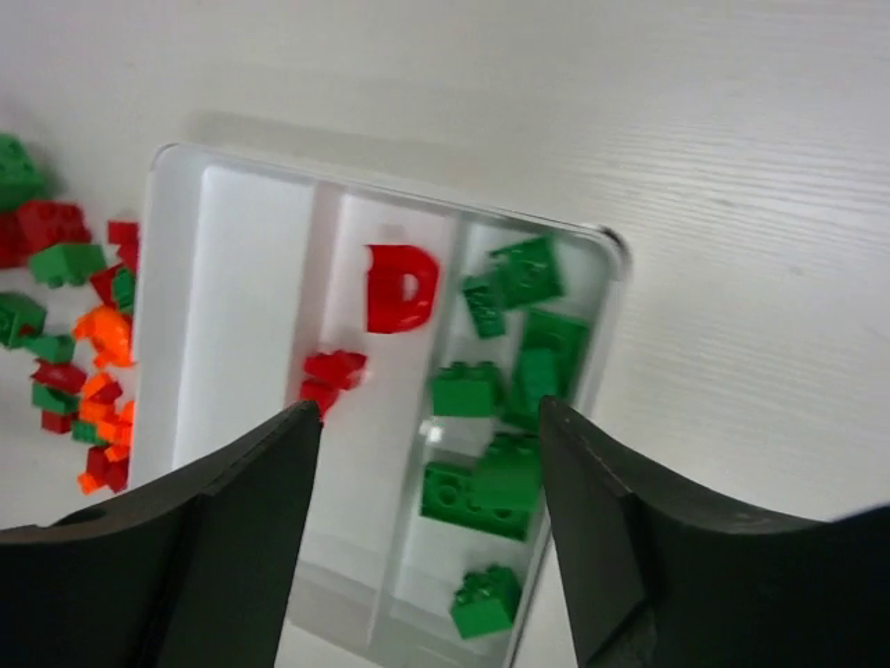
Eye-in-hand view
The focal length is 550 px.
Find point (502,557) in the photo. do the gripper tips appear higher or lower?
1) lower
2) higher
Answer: 2
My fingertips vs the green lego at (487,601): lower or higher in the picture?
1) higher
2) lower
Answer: 1
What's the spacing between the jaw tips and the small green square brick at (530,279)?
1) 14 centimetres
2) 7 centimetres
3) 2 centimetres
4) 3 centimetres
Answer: 1
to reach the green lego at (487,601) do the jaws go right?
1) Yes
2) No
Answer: 1
